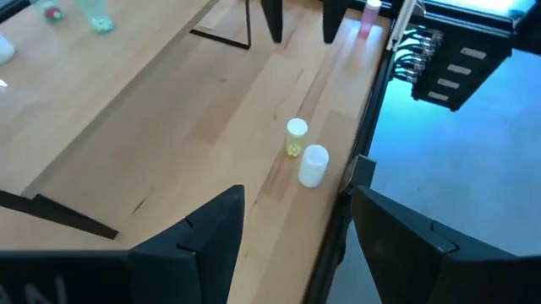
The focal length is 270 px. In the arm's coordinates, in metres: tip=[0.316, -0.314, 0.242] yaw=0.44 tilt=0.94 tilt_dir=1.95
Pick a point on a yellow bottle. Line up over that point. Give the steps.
Yellow bottle: at (295, 138)
Spot straight below the gripper: (264, 289)
Gap right in the picture ≈ 0.033 m
Gap up in the picture ≈ 0.171 m
Picture right, in the arm's axes = (cos(yaw), sin(yaw)) = (cos(0.44), sin(0.44)) = (0.905, 0.426)
Picture up, in the arm's axes = (-sin(yaw), cos(yaw)) = (-0.426, 0.905)
Move = gap right × picture right + gap up × picture up = 0.033 × (0.905, 0.426) + 0.171 × (-0.426, 0.905) = (-0.043, 0.169) m
Goal = tip + move = (0.316, -0.314) + (-0.043, 0.169) = (0.273, -0.145) m
Distance to move = √((-0.043)² + 0.169²) = 0.174 m
Already lined up (within 0.02 m)? 0.174 ≥ 0.02, so no
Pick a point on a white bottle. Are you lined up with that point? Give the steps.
White bottle: at (314, 165)
Spot straight below the gripper: (264, 289)
Gap right in the picture ≈ 0.053 m
Gap up in the picture ≈ 0.127 m
Picture right, in the arm's axes = (cos(yaw), sin(yaw)) = (cos(0.44), sin(0.44)) = (0.905, 0.426)
Picture up, in the arm's axes = (-sin(yaw), cos(yaw)) = (-0.426, 0.905)
Move = gap right × picture right + gap up × picture up = 0.053 × (0.905, 0.426) + 0.127 × (-0.426, 0.905) = (-0.006, 0.138) m
Goal = tip + move = (0.316, -0.314) + (-0.006, 0.138) = (0.310, -0.176) m
Distance to move = √((-0.006)² + 0.138²) = 0.138 m
Lined up (within 0.02 m)? 0.138 ≥ 0.02, so no
